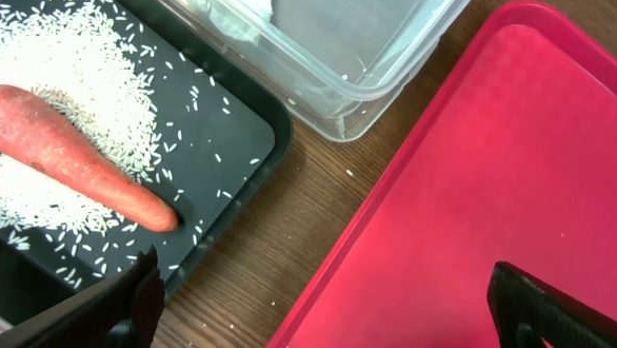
How far does the black tray at pixel 231,149 sit to either side of the jaws?
Around 0.068 metres left.
How big is the gap between the gripper tips and the carrot at pixel 74,153?
The carrot at pixel 74,153 is 0.194 metres away.
From the fingertips, how far forward (along the gripper axis) is the black tray at pixel 231,149?
0.152 metres more.
